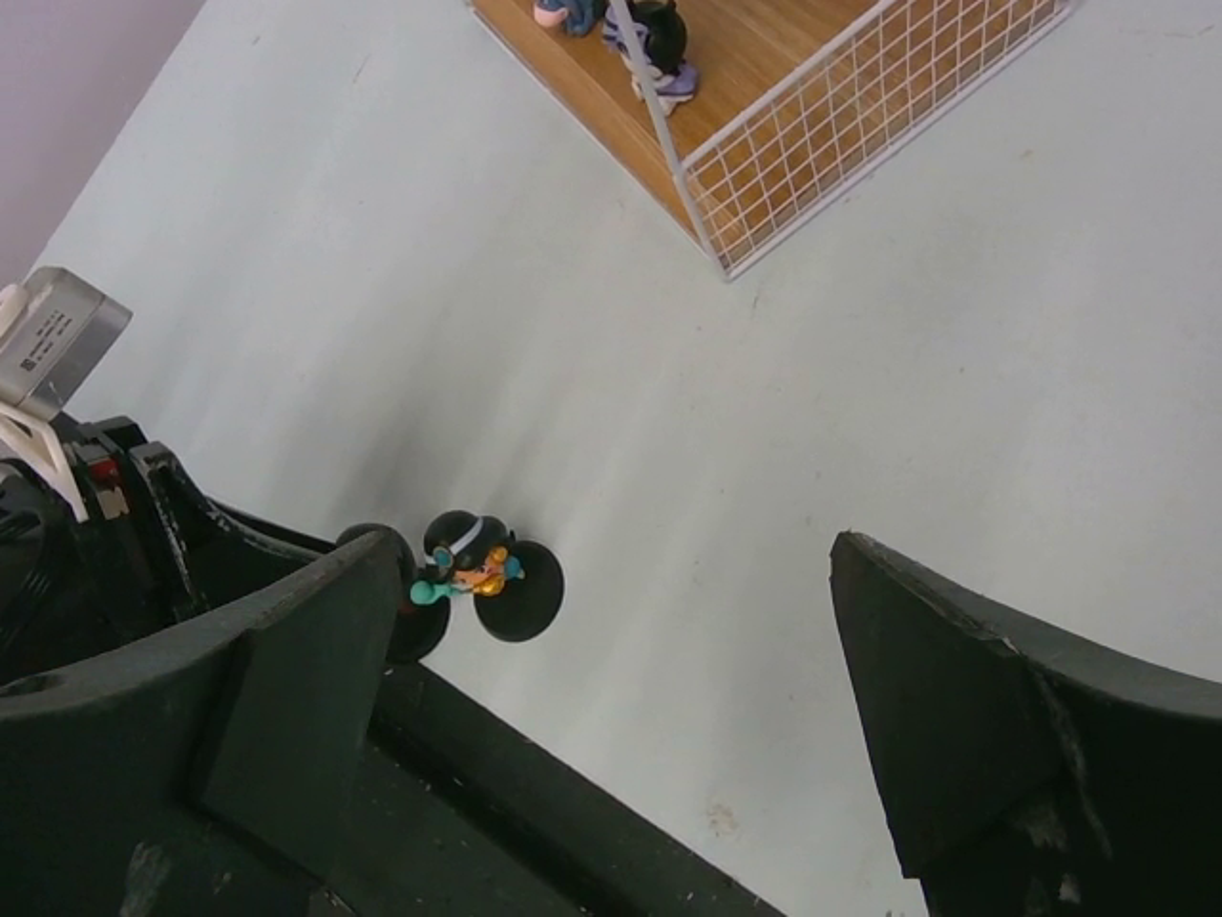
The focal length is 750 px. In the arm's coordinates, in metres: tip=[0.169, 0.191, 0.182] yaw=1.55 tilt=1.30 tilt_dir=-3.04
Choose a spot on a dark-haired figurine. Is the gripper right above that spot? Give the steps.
Dark-haired figurine: at (478, 558)
Going straight down, the gripper lands at: (785, 655)
Error right in the picture ≈ -0.110 m
Error up in the picture ≈ 0.038 m
Picture right, in the arm's axes = (cos(yaw), sin(yaw)) = (cos(1.55), sin(1.55)) = (0.021, 1.000)
Picture up, in the arm's axes = (-sin(yaw), cos(yaw)) = (-1.000, 0.021)
Move = error right × picture right + error up × picture up = -0.110 × (0.021, 1.000) + 0.038 × (-1.000, 0.021) = (-0.040, -0.109) m
Target = tip + move = (0.169, 0.191) + (-0.040, -0.109) = (0.129, 0.082) m
Length of the move = √((-0.040)² + (-0.109)²) = 0.116 m
Lined up (within 0.02 m)? 0.116 ≥ 0.02, so no
